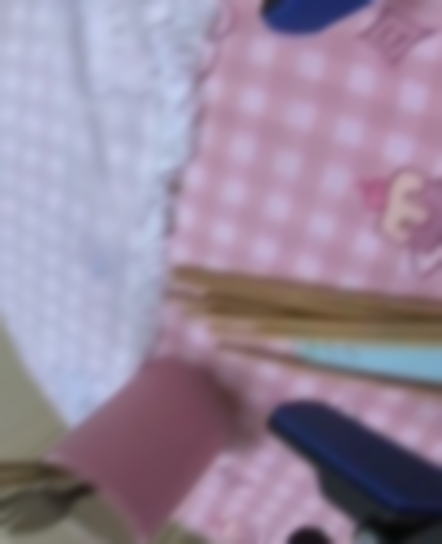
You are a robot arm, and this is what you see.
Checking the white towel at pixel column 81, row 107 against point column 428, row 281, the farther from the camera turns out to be the white towel at pixel column 81, row 107.
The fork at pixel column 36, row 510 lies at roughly 0.196 m from the camera.
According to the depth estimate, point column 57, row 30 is 0.234 m from the camera.
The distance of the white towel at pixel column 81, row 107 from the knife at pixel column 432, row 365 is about 0.241 m.
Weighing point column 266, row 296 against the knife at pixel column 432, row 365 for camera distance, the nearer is the knife at pixel column 432, row 365.
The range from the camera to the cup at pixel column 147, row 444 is 0.240 m.
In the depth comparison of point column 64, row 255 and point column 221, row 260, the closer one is point column 221, row 260.
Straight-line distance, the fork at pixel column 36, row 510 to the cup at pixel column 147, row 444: 0.071 m.
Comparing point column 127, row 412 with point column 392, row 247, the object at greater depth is point column 127, row 412.
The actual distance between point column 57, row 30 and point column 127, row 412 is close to 0.231 m.
